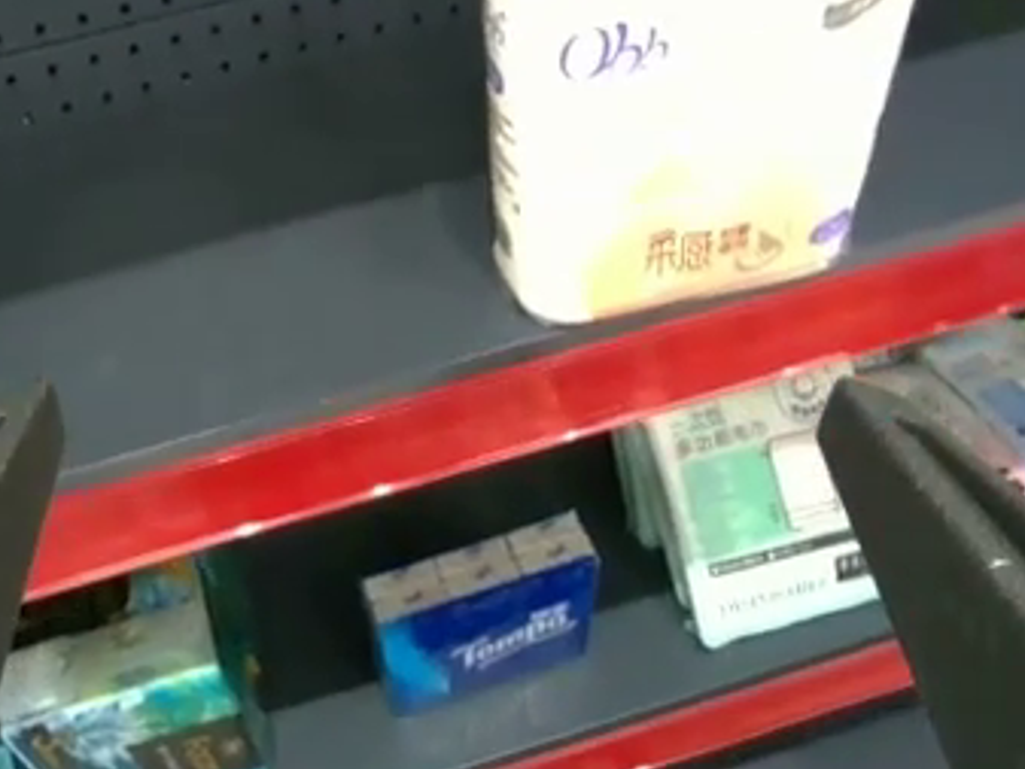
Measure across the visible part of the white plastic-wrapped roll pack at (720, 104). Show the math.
Physical size ≈ 15.1 cm
Opposite edges: (491, 104), (883, 104)
Size in pixels = 883 - 491 = 392 px
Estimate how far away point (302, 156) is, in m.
0.536
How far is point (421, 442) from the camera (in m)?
0.420
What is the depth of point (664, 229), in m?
0.405
